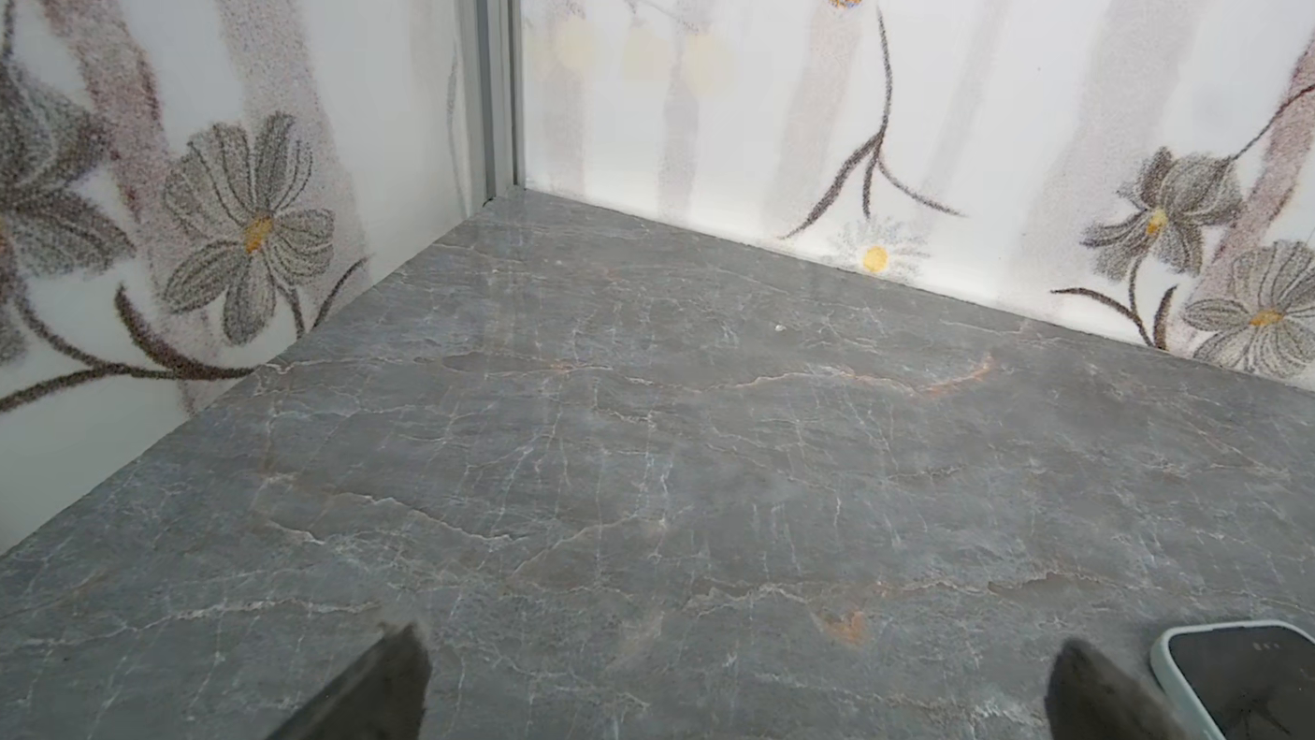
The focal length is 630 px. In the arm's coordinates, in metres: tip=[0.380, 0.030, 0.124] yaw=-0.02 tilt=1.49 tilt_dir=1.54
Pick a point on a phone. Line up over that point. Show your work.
Phone: at (1252, 681)
Where the gripper would land: below the picture
Offset right in the picture ≈ 0.211 m
Offset up in the picture ≈ 0.072 m
Picture right, in the arm's axes = (cos(yaw), sin(yaw)) = (cos(-0.02), sin(-0.02)) = (1.000, -0.020)
Picture up, in the arm's axes = (-sin(yaw), cos(yaw)) = (0.020, 1.000)
Move = offset right × picture right + offset up × picture up = 0.211 × (1.000, -0.020) + 0.072 × (0.020, 1.000) = (0.212, 0.068) m
New position = tip + move = (0.380, 0.030) + (0.212, 0.068) = (0.592, 0.098) m
Distance to move = √(0.212² + 0.068²) = 0.223 m
Lined up already (within 0.02 m)? 0.223 ≥ 0.02, so no
